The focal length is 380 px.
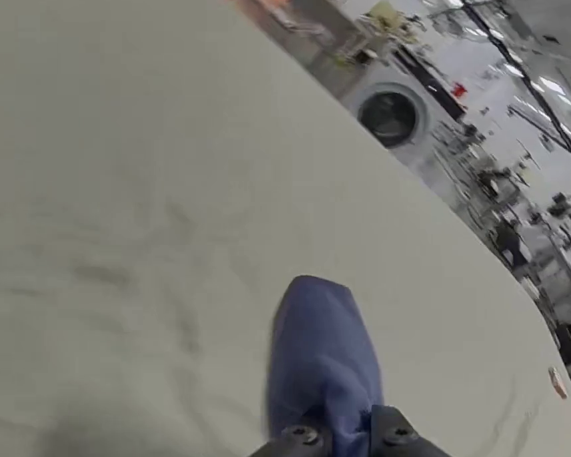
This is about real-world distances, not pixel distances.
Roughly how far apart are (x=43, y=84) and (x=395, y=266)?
554 millimetres

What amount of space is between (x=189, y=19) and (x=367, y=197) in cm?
51.3

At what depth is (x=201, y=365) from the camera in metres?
0.26

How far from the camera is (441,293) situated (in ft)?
2.16

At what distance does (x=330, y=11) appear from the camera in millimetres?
1816

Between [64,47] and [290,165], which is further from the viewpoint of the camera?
[290,165]

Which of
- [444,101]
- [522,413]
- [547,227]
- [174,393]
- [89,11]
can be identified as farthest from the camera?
[547,227]

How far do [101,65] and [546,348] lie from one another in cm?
134.3

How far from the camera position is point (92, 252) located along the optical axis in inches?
10.39

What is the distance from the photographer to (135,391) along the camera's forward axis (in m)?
0.22

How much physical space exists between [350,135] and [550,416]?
2.763 feet

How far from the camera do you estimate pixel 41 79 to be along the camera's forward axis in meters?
0.32

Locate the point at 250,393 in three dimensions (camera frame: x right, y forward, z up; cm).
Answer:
(-3.0, 27.4, -12.6)

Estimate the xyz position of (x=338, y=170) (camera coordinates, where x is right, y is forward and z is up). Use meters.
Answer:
(0.098, 0.704, 0.110)

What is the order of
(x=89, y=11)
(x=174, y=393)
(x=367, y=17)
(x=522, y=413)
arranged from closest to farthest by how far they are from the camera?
(x=174, y=393)
(x=89, y=11)
(x=522, y=413)
(x=367, y=17)

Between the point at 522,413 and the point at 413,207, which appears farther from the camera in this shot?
the point at 413,207

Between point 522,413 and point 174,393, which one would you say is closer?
point 174,393

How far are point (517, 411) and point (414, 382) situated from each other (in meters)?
0.33

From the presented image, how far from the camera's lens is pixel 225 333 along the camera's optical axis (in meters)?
0.30

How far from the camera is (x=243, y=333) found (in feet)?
1.02

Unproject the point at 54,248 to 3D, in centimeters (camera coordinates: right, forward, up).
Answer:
(-16.7, 24.3, -1.2)

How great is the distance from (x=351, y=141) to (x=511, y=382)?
65.8cm

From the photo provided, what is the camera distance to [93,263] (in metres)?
0.26
